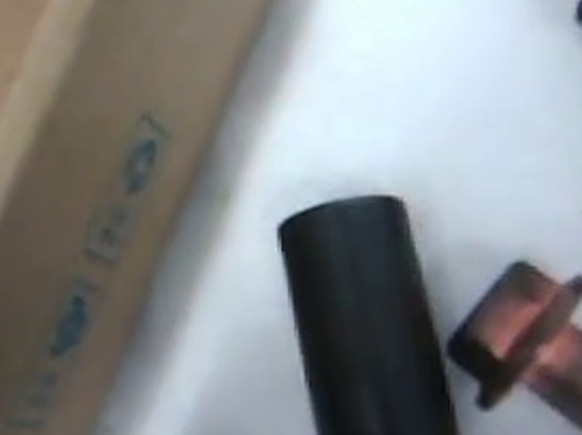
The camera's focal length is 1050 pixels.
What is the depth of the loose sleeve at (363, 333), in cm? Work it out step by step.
Real size ≈ 1.7 cm
Edges: (300, 347), (432, 320)
Size in pixels = sqrt((432 - 300)^2 + (347 - 320)^2) = 135 px
Depth = focal length * real size / size in pixels = 1050 * 1.7 / 135 = 13.2 cm
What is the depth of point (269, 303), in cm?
14.1
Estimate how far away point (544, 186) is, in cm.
13.5
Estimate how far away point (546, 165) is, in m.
0.135
